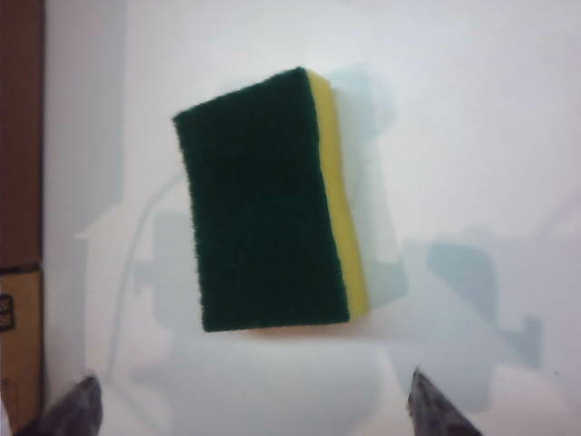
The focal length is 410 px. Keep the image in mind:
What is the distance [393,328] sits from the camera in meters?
0.182

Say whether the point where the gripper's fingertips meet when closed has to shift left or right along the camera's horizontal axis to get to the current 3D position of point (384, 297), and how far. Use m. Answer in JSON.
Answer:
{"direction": "right", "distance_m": 0.048}

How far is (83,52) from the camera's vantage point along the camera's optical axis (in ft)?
0.899

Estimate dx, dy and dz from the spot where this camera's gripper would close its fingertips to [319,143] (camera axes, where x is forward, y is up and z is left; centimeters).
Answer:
(7.3, 6.7, -1.8)

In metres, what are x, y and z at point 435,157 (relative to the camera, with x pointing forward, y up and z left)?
(0.174, 0.025, -0.059)

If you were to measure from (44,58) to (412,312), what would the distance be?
288 millimetres

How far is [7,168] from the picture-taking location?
26.3 cm

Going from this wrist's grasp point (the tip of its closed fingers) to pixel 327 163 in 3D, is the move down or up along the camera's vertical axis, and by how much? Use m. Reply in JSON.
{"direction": "up", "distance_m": 0.059}

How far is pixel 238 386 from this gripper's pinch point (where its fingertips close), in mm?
137

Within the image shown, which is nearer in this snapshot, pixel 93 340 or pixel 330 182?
pixel 330 182

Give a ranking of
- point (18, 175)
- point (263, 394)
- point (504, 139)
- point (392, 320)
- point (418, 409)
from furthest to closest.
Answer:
point (18, 175) → point (263, 394) → point (392, 320) → point (504, 139) → point (418, 409)

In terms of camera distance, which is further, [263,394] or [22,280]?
[22,280]

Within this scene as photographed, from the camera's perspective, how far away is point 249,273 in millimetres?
183

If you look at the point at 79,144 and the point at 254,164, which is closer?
the point at 254,164

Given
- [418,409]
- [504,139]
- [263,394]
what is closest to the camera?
[418,409]

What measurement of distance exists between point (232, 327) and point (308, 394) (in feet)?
0.172

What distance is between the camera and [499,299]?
16.3cm

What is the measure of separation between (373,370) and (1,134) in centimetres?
26.1

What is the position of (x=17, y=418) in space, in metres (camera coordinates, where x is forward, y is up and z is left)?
(0.262, -0.129, 0.177)

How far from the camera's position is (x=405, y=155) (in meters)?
0.179

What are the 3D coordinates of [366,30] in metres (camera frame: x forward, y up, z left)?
(0.187, 0.084, -0.032)

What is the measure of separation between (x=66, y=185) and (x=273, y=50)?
0.573 ft

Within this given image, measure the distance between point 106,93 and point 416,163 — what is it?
0.201 m

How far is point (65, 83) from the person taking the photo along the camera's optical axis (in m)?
0.283

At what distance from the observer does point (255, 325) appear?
18.2cm

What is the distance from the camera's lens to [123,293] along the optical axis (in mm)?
259

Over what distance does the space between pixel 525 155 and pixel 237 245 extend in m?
0.123
